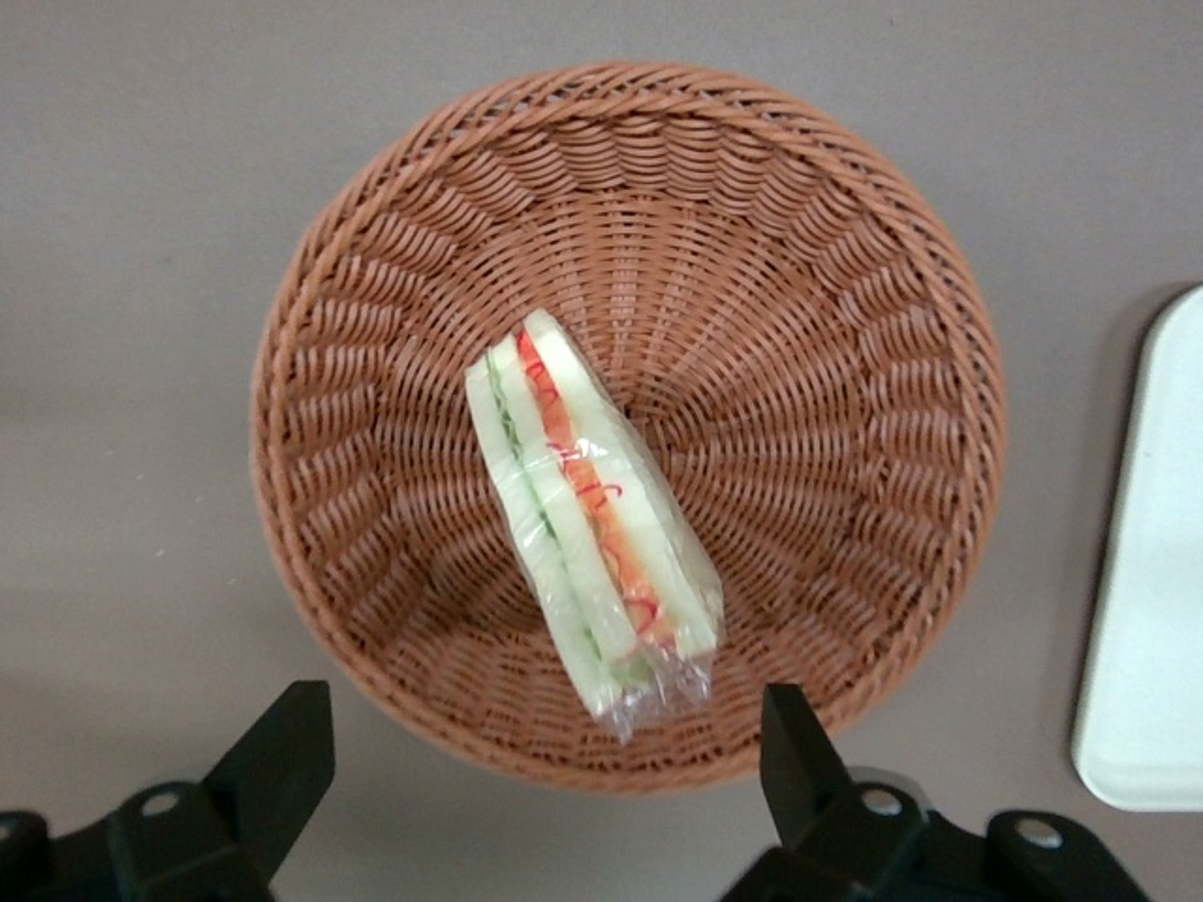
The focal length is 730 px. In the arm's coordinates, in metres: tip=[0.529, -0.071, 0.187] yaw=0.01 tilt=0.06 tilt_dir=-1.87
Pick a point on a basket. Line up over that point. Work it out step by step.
Basket: at (828, 320)
Where the gripper would land: (571, 572)
Gap right in the image: about 0.106 m
Gap up in the image: about 0.075 m
Image right, in the arm's axes = (cos(yaw), sin(yaw)) = (cos(0.01), sin(0.01)) = (1.000, 0.010)
Image up, in the arm's axes = (-sin(yaw), cos(yaw)) = (-0.010, 1.000)
Move = gap right * image right + gap up * image up = 0.106 * (1.000, 0.010) + 0.075 * (-0.010, 1.000) = (0.105, 0.076) m
New position = tip + move = (0.529, -0.071) + (0.105, 0.076) = (0.634, 0.005) m
Length of the move = sqrt(0.105^2 + 0.076^2) = 0.130 m
Lined up before the move (within 0.02 m)? 0.130 >= 0.02, so no
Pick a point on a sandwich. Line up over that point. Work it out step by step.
Sandwich: at (593, 519)
Where the gripper would land: (571, 572)
Gap right in the image: about 0.006 m
Gap up in the image: about 0.014 m
Image right, in the arm's axes = (cos(yaw), sin(yaw)) = (cos(0.01), sin(0.01)) = (1.000, 0.010)
Image up, in the arm's axes = (-sin(yaw), cos(yaw)) = (-0.010, 1.000)
Move = gap right * image right + gap up * image up = 0.006 * (1.000, 0.010) + 0.014 * (-0.010, 1.000) = (0.006, 0.014) m
New position = tip + move = (0.529, -0.071) + (0.006, 0.014) = (0.535, -0.057) m
Length of the move = sqrt(0.006^2 + 0.014^2) = 0.015 m
Lined up before the move (within 0.02 m)? 0.015 < 0.02, so yes
